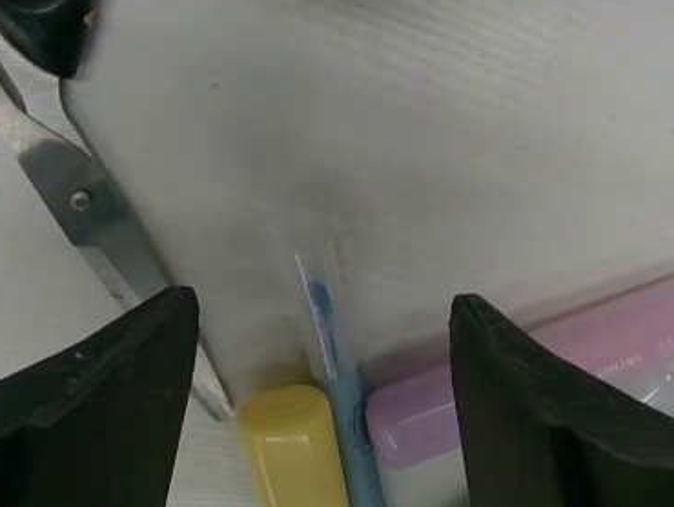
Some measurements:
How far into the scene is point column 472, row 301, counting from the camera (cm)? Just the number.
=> 13.5
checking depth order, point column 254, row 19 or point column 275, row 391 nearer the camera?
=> point column 254, row 19
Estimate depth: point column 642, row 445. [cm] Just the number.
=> 7.1
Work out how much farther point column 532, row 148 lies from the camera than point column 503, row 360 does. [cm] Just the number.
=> 7.3
